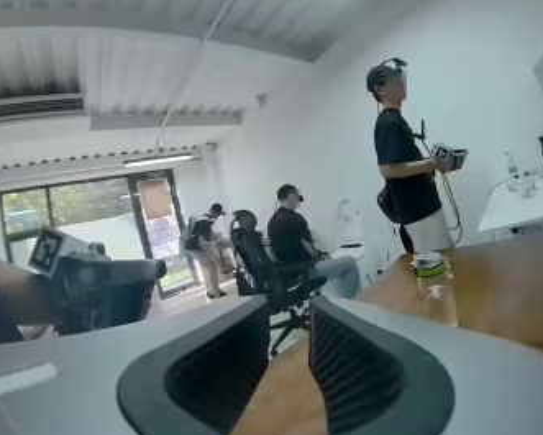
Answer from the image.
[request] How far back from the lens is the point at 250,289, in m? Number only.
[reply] 1.93
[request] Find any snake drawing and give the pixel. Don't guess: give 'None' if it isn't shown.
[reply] None
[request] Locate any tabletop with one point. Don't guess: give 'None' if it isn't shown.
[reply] 501,289
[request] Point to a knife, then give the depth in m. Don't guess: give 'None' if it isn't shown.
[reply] None
